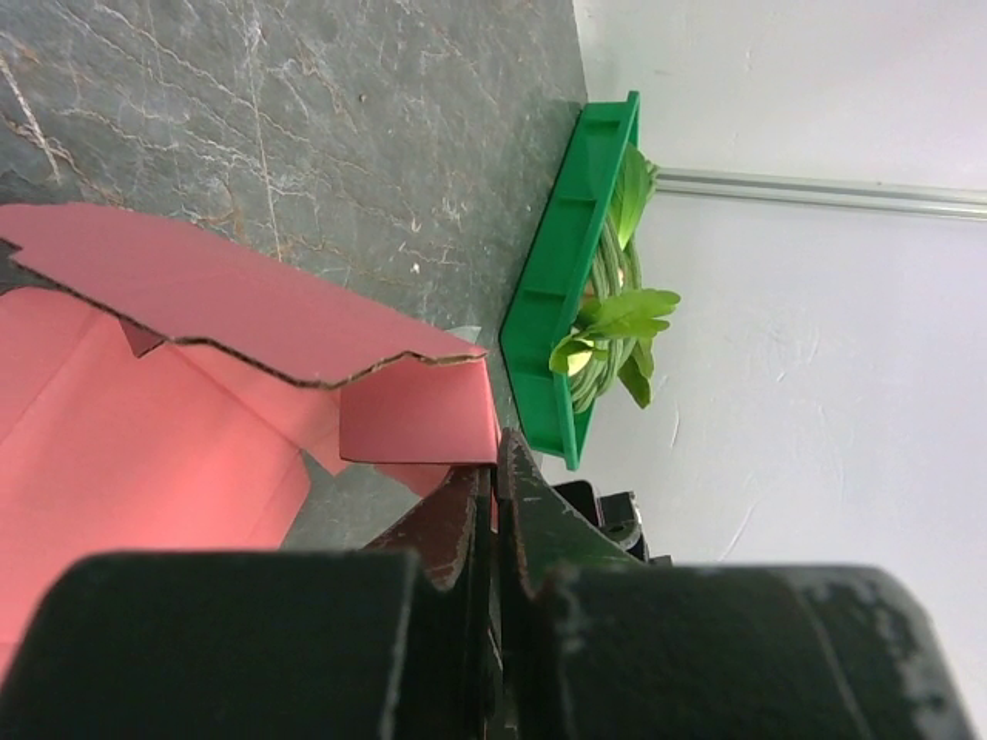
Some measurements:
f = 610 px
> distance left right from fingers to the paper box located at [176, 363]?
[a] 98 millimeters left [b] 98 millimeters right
a
